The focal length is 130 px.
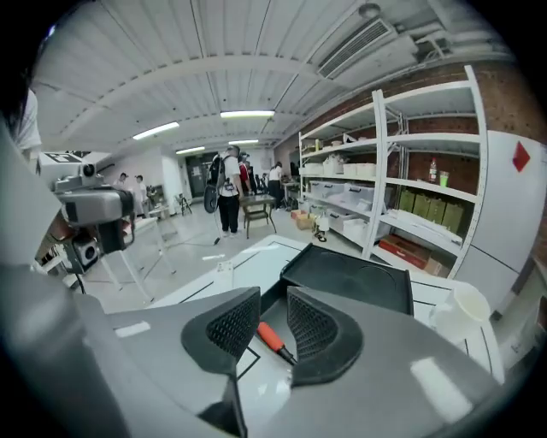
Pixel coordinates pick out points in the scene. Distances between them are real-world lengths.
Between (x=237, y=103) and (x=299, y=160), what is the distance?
2279mm

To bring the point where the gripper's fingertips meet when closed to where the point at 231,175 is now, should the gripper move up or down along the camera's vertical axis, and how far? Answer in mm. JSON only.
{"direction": "up", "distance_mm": 780}

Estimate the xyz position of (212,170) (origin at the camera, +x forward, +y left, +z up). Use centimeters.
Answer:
(188.7, 95.8, 81.8)

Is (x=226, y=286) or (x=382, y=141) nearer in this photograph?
(x=226, y=286)

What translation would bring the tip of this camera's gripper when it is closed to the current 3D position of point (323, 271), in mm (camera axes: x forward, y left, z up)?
(142, -114, -51)

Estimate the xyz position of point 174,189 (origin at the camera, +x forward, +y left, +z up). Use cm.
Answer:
(465.7, 414.1, 136.9)

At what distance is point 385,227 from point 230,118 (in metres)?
4.658

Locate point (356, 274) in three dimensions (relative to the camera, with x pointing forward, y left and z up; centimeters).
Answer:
(22.8, -17.5, -10.9)

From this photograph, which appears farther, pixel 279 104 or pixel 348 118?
pixel 279 104

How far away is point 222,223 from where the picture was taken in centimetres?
239.8

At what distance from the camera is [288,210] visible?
380.4 centimetres

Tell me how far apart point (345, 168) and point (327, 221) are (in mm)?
839

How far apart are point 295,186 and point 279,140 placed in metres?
2.461

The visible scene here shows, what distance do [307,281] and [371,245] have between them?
5.583 ft

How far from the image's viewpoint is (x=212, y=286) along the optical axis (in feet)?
1.018

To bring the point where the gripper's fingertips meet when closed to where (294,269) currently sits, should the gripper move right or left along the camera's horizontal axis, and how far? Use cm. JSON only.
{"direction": "right", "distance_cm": 5.4}

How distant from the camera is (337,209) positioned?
6.822 ft

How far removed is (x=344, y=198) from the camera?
70.77 inches

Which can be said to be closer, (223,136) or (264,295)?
(264,295)

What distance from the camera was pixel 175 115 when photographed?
2.302 metres

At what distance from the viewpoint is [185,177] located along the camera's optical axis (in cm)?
536.4

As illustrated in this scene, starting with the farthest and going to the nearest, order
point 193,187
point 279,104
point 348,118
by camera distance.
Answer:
point 193,187 > point 279,104 > point 348,118

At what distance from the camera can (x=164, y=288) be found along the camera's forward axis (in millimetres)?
1218

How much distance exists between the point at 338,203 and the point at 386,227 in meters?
0.838

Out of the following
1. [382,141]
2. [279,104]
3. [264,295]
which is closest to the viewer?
[264,295]

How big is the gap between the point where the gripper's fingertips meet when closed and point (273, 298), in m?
0.168

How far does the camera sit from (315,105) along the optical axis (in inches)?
106.65
